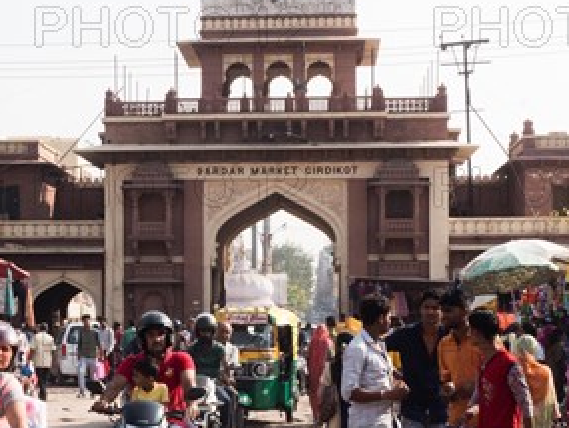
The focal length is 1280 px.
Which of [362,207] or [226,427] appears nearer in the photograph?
[226,427]

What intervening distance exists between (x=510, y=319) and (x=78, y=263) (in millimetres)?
24329

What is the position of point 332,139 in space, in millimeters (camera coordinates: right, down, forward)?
(1281, -2002, 34741)

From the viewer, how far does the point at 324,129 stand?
34.8 metres

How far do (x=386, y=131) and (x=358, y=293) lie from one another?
8145mm

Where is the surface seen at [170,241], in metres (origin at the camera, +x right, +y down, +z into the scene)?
(-3.07, 0.73, 34.51)

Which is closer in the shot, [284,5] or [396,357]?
[396,357]

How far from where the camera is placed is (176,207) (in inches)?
1370

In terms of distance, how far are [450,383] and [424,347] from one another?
0.29 metres

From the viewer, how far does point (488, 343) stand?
22.6ft

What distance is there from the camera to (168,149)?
3444cm

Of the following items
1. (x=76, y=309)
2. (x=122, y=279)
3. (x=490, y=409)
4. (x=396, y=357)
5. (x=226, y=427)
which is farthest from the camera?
(x=76, y=309)

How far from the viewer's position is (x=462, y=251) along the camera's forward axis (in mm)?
34739

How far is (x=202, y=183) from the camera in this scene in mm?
34833

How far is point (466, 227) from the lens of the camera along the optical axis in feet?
115

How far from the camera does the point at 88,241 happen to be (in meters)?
35.4

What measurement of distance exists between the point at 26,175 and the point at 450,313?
30.8m

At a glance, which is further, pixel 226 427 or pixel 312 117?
pixel 312 117

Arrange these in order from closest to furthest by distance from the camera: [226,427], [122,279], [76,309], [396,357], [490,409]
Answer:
[490,409] → [396,357] → [226,427] → [122,279] → [76,309]

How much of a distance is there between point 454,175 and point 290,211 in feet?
17.9

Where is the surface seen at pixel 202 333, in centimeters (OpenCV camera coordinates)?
(-75, 110, 1178)

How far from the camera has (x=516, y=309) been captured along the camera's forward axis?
22.6m

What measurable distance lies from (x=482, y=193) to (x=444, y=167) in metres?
5.18
